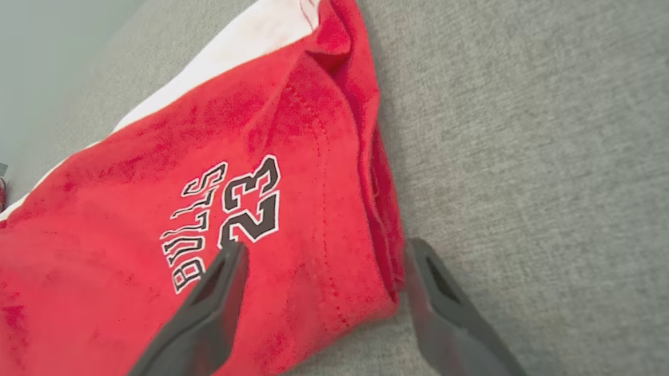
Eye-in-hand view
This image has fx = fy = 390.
nearer item, the surface at 429,261 vs the surface at 413,37 ... surface at 429,261
the surface at 44,27 depth (from camera) (centimetres) ... 68
the surface at 635,13 distance from viewpoint (centimetres) ... 10
the surface at 562,136 camera range (centimetres) ... 10
farther target (the surface at 32,295, the surface at 269,120) ... surface at 32,295
